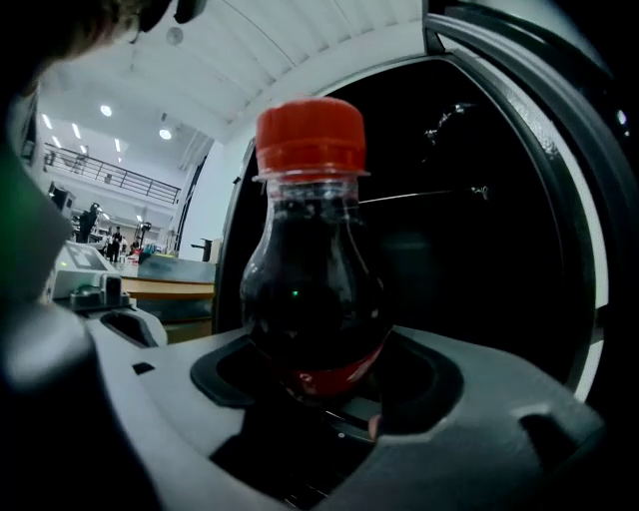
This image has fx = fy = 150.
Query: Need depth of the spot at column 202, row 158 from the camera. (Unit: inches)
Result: 178.2 inches
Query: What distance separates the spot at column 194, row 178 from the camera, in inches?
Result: 185.7 inches
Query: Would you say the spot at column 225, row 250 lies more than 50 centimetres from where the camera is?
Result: No
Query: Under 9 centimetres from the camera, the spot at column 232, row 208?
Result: No
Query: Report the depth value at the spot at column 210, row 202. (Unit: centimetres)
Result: 152.8 centimetres
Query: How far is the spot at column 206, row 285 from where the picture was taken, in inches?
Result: 28.6 inches
